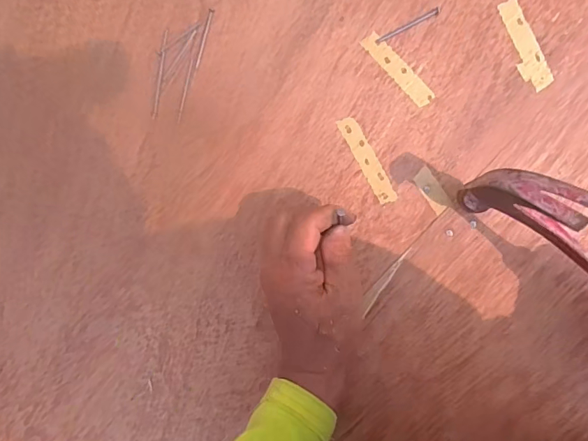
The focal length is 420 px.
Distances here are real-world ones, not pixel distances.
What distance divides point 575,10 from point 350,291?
0.29 metres

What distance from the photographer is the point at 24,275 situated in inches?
16.14

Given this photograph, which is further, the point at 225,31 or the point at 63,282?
the point at 63,282

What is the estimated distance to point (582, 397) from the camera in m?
0.35

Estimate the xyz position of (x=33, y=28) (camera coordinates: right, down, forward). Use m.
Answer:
(-0.245, -0.182, 0.397)

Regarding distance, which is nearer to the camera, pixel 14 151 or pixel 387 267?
pixel 387 267

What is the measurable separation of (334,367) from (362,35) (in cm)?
26.7

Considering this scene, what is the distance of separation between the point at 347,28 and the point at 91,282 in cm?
32.8

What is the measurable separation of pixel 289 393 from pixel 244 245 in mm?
137

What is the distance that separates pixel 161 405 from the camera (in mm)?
402

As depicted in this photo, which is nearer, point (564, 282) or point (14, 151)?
point (564, 282)

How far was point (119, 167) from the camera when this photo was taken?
1.286 feet

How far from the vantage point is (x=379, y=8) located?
13.85 inches

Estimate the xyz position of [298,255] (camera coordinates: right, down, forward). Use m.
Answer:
(0.003, 0.024, 0.288)

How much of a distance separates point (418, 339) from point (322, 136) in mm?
195

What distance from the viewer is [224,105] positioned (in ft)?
1.22

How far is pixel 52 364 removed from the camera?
1.359ft

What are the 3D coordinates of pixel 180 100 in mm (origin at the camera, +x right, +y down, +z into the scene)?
(-102, -108, 378)

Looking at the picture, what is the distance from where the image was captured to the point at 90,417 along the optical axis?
0.41 meters

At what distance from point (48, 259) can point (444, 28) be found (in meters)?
0.41

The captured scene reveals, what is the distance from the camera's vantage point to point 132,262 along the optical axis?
1.295ft
